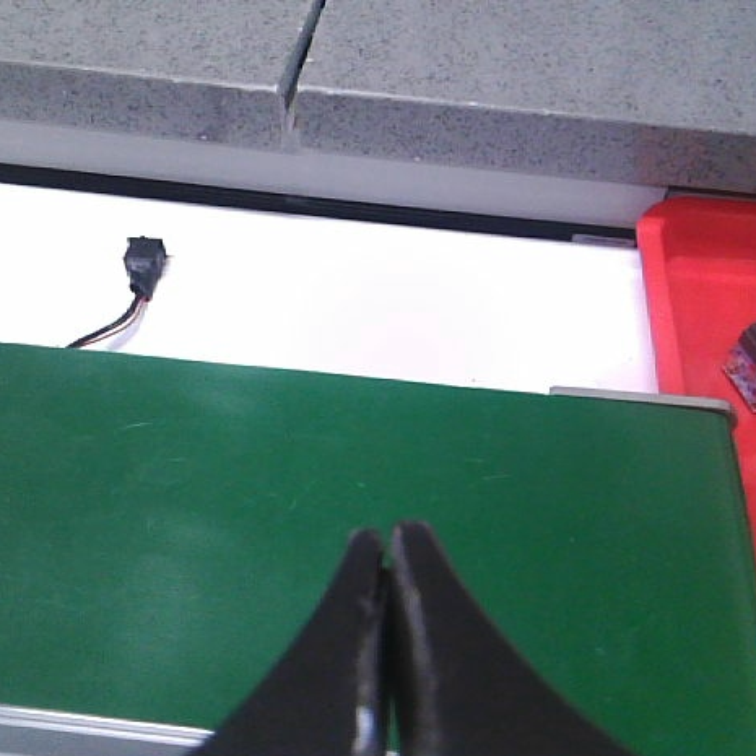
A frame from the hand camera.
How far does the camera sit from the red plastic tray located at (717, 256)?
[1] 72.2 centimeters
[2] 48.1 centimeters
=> 2
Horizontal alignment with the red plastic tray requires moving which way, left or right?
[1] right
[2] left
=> 1
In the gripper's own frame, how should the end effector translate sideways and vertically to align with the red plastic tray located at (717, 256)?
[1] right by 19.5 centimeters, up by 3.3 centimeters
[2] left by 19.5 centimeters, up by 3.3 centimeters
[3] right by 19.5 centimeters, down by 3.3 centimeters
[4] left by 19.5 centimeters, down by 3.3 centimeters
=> 3
